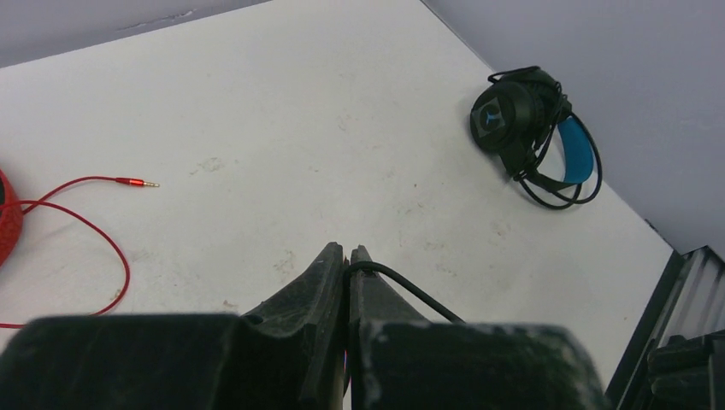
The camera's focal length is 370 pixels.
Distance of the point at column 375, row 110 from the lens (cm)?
52.7 cm
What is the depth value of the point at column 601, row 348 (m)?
0.465 m
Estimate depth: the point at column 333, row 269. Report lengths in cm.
11.2 cm
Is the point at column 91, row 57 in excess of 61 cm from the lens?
no
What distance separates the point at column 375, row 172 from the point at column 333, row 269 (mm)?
372 mm
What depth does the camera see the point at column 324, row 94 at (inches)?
20.1 in
